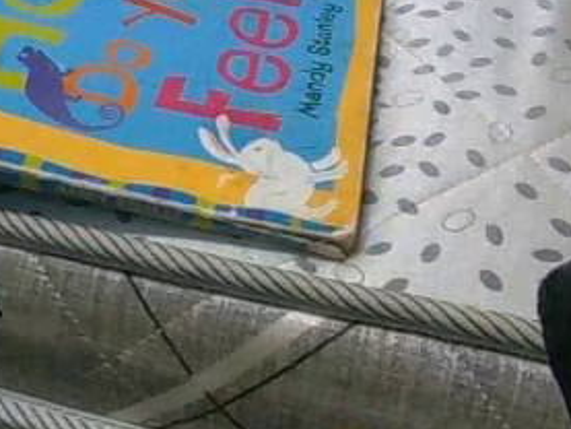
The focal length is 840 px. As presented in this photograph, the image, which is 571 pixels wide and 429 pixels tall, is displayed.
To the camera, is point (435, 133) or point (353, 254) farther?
point (435, 133)

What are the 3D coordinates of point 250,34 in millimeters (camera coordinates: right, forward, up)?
(-14, 326, 70)

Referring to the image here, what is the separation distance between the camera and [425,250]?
26.9cm

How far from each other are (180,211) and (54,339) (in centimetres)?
6.2

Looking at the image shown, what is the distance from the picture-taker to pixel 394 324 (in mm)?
252

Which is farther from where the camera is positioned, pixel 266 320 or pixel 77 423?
pixel 77 423

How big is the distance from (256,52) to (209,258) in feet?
0.30

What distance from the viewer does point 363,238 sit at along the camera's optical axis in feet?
0.90

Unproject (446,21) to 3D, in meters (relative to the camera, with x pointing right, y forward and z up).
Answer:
(0.063, 0.337, 0.075)

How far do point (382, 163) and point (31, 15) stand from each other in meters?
0.14

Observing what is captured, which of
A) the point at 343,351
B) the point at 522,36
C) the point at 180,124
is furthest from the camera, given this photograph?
the point at 522,36

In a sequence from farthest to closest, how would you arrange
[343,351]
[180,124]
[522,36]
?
1. [522,36]
2. [180,124]
3. [343,351]

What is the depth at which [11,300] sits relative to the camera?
27.7 cm

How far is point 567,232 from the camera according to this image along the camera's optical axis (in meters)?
0.27

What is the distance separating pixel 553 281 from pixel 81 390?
219 mm

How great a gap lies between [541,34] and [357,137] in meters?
0.09

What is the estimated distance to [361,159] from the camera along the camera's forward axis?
0.29 metres

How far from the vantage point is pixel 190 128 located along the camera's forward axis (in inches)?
11.45

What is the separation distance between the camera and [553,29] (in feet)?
1.08

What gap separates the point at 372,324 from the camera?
0.25 meters

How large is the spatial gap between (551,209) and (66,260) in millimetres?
157

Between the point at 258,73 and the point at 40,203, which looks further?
the point at 258,73

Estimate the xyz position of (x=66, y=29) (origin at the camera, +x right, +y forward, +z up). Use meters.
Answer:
(-0.082, 0.311, 0.069)
